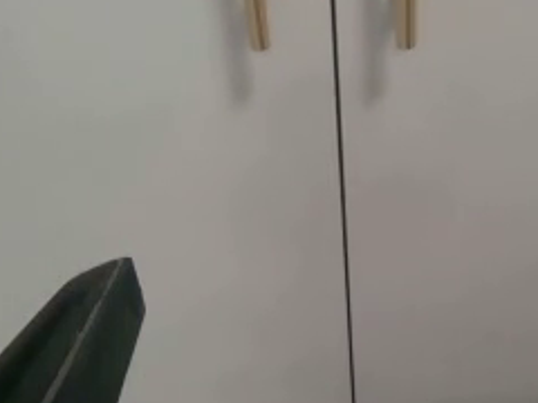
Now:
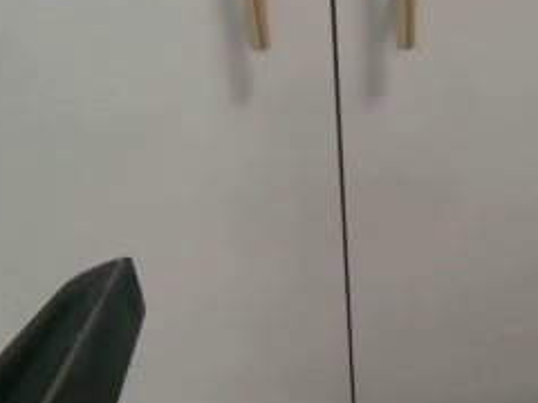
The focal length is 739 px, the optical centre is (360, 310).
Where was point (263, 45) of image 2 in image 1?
[262, 46]
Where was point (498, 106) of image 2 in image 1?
[498, 106]
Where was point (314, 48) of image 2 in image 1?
[314, 48]
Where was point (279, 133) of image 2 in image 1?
[278, 133]
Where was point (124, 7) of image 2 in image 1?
[123, 8]
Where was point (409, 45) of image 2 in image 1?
[408, 46]
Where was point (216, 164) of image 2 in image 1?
[215, 165]
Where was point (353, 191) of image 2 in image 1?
[352, 192]
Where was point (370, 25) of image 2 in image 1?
[370, 26]
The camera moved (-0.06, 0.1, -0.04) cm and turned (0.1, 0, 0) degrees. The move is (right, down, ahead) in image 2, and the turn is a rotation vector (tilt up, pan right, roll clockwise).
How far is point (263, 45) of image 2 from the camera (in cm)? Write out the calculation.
In image 1: (262, 46)
Lens distortion: small
Without the rotation = (262, 46) rotated by (-0.1, 0, 0) degrees = (262, 47)
Disparity in y = 47 - 45 = 2 px, too small to triangulate
Depth by eye: about 37.6 cm
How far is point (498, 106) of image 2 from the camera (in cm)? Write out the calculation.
In image 1: (498, 106)
Lens distortion: small
Without the rotation = (498, 106) rotated by (-0.1, 0, 0) degrees = (498, 107)
Disparity in y = 107 - 106 = 1 px, too small to triangulate
Depth by eye: about 40.2 cm
